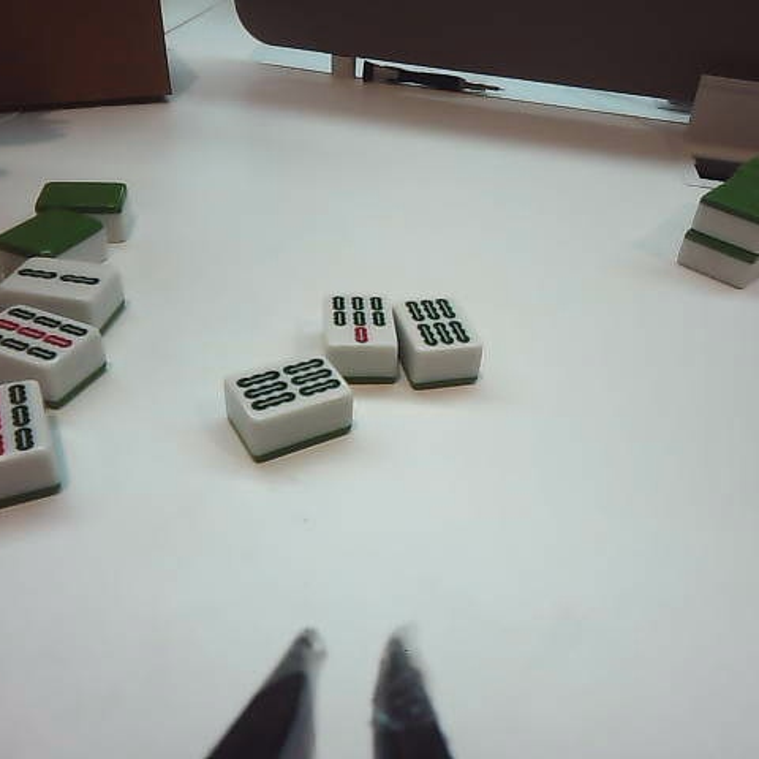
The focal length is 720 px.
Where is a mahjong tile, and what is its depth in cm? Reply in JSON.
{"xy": [286, 407], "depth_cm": 28.8}
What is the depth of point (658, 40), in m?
0.64
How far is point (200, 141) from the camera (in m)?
0.57
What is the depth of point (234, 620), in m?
0.23
